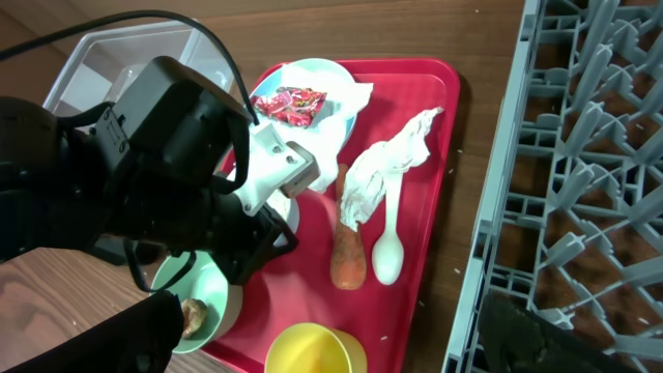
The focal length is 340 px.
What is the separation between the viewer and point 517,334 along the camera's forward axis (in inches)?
3.01

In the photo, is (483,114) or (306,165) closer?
(306,165)

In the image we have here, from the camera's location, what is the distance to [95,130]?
0.208 meters

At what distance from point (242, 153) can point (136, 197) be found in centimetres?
7.1

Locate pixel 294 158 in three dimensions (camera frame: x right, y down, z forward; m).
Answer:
(-0.029, -0.024, 0.290)

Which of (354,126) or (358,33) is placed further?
(358,33)

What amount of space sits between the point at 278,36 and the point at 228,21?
144mm

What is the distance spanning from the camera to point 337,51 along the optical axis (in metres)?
0.499

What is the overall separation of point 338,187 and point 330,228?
50mm

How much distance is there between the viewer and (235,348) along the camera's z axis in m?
0.387

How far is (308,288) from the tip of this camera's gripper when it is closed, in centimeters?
29.8

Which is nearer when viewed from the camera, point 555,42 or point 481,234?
point 481,234

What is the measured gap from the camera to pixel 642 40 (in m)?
0.332

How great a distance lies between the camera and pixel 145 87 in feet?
0.639

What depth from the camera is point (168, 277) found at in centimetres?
40.9

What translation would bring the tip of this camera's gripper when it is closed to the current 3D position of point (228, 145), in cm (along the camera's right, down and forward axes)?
(-6.5, -6.1, 12.7)

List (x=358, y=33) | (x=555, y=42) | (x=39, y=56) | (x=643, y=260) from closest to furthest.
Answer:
(x=643, y=260) < (x=555, y=42) < (x=358, y=33) < (x=39, y=56)

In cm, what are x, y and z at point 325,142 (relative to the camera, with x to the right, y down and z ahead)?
(-0.3, -5.2, 40.5)

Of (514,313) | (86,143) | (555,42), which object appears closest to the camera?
(514,313)

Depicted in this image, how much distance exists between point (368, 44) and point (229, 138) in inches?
13.26

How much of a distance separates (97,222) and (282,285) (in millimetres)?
241

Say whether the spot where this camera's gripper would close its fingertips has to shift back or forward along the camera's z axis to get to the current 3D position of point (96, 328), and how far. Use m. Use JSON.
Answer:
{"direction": "back", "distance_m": 0.027}

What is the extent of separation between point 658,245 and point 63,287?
2.506 feet

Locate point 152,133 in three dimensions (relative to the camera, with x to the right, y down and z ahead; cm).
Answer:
(-10.2, -3.0, 19.4)

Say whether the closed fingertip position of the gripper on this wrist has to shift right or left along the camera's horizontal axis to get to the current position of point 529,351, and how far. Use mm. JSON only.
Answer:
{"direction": "right", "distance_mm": 44}

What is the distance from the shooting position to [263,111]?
0.475 metres

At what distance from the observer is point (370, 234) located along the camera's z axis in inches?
14.78
